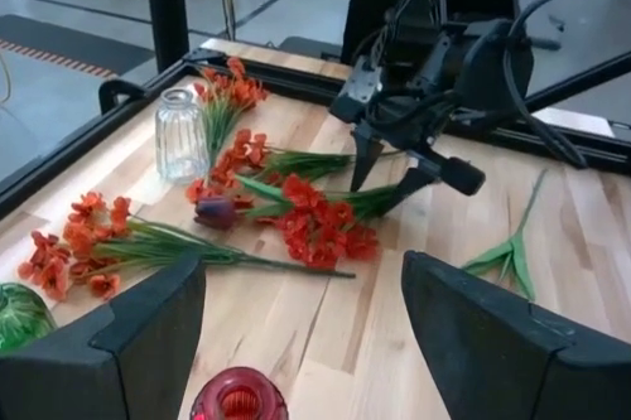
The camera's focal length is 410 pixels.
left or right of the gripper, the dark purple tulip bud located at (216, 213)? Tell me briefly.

The dark purple tulip bud located at (216, 213)? left.

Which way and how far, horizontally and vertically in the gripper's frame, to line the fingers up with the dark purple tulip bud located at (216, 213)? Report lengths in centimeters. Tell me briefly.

Move 6.8 centimeters left and 11.3 centimeters down.

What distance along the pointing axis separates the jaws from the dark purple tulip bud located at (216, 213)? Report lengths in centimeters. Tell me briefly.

About 31.3 centimeters along the axis.

